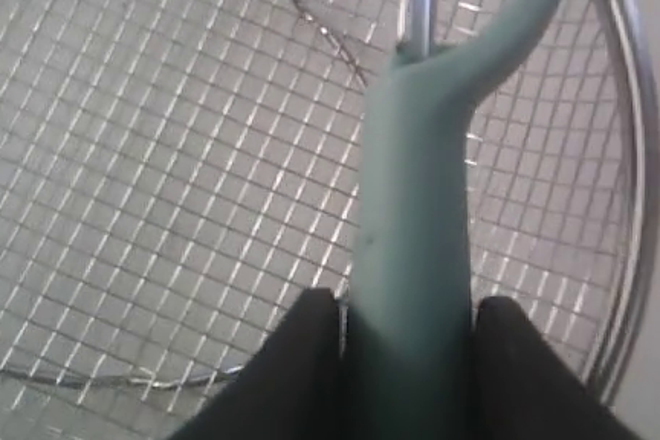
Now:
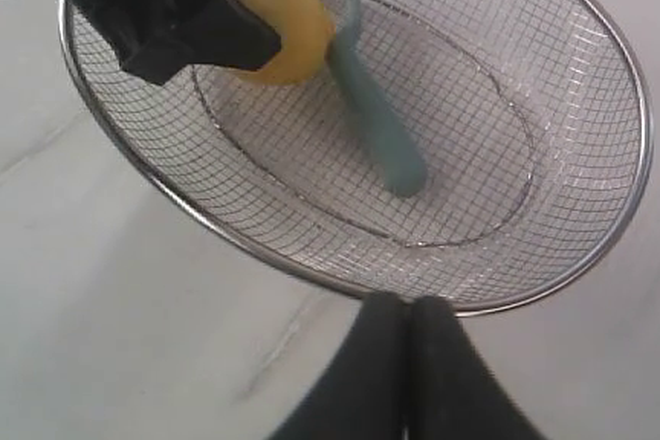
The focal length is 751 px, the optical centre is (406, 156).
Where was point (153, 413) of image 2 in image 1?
out of view
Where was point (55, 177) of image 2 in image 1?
out of view
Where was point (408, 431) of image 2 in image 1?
on the gripper
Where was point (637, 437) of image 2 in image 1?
out of view
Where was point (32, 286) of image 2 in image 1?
out of view
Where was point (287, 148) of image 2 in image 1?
out of view
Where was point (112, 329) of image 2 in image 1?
out of view
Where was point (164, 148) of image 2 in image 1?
out of view
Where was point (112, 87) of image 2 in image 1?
out of view
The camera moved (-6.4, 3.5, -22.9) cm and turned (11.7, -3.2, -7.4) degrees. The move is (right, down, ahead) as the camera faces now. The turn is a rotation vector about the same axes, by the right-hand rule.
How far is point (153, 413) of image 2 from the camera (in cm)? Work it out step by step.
In image 1: out of view, so can't triangulate
Depth ~ 37.1 cm
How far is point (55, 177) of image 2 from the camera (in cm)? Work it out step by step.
In image 1: out of view, so can't triangulate
Depth ~ 41.5 cm
